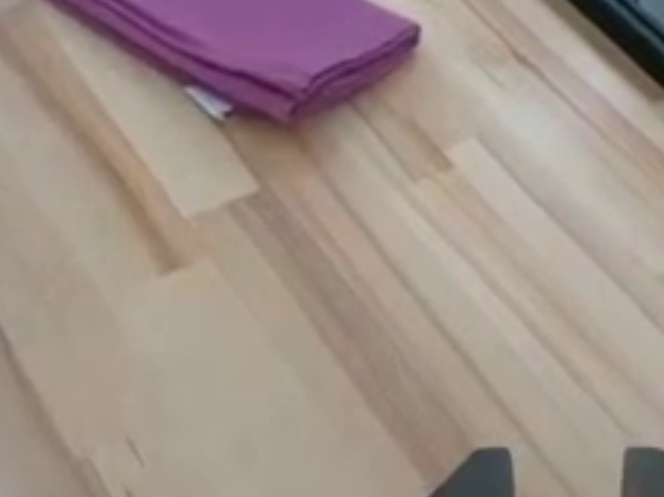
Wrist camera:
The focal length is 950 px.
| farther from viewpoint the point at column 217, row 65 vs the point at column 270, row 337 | the point at column 217, row 65 |
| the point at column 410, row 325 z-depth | 43.6 cm |
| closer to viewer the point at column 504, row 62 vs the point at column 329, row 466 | the point at column 329, row 466 |
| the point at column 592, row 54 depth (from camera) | 57.4 cm |
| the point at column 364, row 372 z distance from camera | 41.8 cm |
